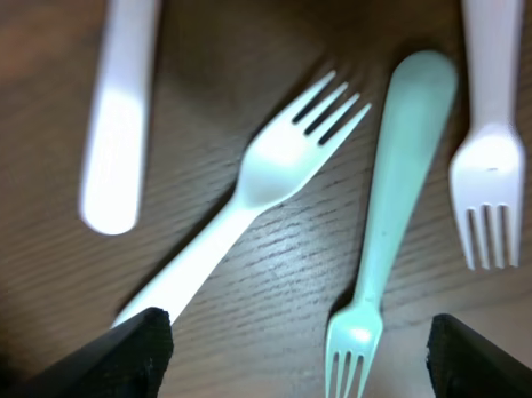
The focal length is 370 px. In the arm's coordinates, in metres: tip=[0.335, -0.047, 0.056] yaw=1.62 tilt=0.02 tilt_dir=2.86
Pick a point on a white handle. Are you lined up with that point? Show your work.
White handle: at (119, 118)
Where the gripper would land: (297, 224)
Error right in the picture ≈ -0.066 m
Error up in the picture ≈ 0.044 m
Picture right, in the arm's axes = (cos(yaw), sin(yaw)) = (cos(1.62), sin(1.62)) = (-0.049, 0.999)
Picture up, in the arm's axes = (-sin(yaw), cos(yaw)) = (-0.999, -0.049)
Move = error right * picture right + error up * picture up = -0.066 * (-0.049, 0.999) + 0.044 * (-0.999, -0.049) = (-0.041, -0.068) m
Goal = tip + move = (0.335, -0.047) + (-0.041, -0.068) = (0.294, -0.115) m
Distance to move = sqrt((-0.041)^2 + (-0.068)^2) = 0.079 m
Lined up (within 0.02 m)? 0.079 >= 0.02, so no
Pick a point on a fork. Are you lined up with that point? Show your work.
Fork: at (487, 165)
Where the gripper would land: (297, 224)
Error right in the picture ≈ 0.072 m
Error up in the picture ≈ 0.027 m
Picture right, in the arm's axes = (cos(yaw), sin(yaw)) = (cos(1.62), sin(1.62)) = (-0.049, 0.999)
Picture up, in the arm's axes = (-sin(yaw), cos(yaw)) = (-0.999, -0.049)
Move = error right * picture right + error up * picture up = 0.072 * (-0.049, 0.999) + 0.027 * (-0.999, -0.049) = (-0.031, 0.071) m
Goal = tip + move = (0.335, -0.047) + (-0.031, 0.071) = (0.304, 0.024) m
Distance to move = sqrt((-0.031)^2 + 0.071^2) = 0.077 m
Lined up (within 0.02 m)? 0.077 >= 0.02, so no
